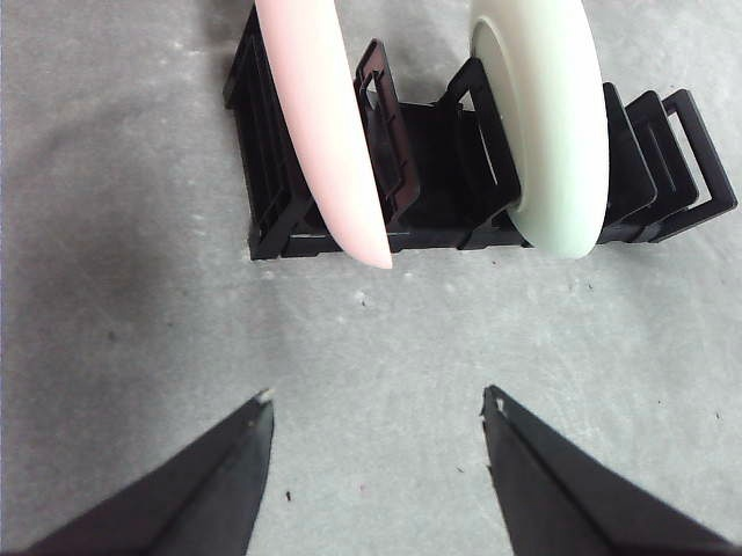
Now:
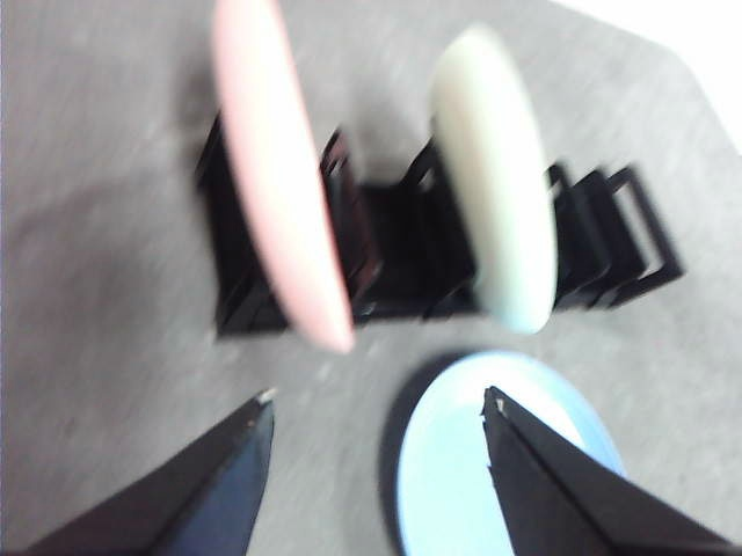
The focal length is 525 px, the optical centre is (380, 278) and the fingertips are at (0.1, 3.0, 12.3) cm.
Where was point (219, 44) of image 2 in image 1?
out of view
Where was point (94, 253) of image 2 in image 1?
[126, 168]
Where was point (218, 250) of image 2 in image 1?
[250, 168]
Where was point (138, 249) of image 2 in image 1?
[170, 166]
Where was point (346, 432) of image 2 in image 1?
[382, 354]
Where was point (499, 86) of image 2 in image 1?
out of view
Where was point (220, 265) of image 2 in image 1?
[254, 184]
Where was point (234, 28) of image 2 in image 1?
out of view
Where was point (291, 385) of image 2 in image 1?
[327, 304]
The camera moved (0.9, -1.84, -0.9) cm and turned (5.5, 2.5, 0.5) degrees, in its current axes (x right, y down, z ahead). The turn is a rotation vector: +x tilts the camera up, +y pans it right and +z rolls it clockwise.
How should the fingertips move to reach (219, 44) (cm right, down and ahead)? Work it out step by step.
In image 1: out of view, so can't triangulate
Estimated depth ≈ 22.3 cm
Right of the camera = (x − centre x) × depth ÷ focal length = (219 − 380) × 22.3 ÷ 525 = -6.8 cm
Down from the camera = (y − centre y) × depth ÷ focal length = (44 − 278) × 22.3 ÷ 525 = -9.9 cm
From the fingertips = (right, down, depth) − fingertips = (-6.8, -9.9, 22.3) − (0.1, 3.0, 12.3) = (-6.9, -12.9, 10.0) cm
Is that point where the fingertips would close? no
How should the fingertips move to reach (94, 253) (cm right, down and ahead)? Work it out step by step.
In image 1: (126, 168)
Lens distortion: small
With the camera's turn undone = (126, 168) rotated by (-5.5, -2.5, -0.5) degrees = (101, 220)
Shift in y = 220 − 253 = -33 px
Pixels from centre = 220 − 278 = -58 px
Depth = (focal length × move down − pixels from centre × move ahead) ÷ shift = (525 × (-1.84) − (-58) × (-0.9)) ÷ (-33) = (-966 − 52.2) ÷ (-33) = -1018.2 ÷ (-33) = 30.9 cm
Right of the camera = (x − centre x) × depth ÷ focal length = (94 − 380) × 30.9 ÷ 525 = -16.8 cm
Down from the camera = (y − centre y) × depth ÷ focal length = (253 − 278) × 30.9 ÷ 525 = -1.5 cm
From the fingertips = (right, down, depth) − fingertips = (-16.8, -1.5, 30.9) − (0.1, 3.0, 12.3) = (-16.9, -4.5, 18.6) cm
Is that point where the fingertips would close? no
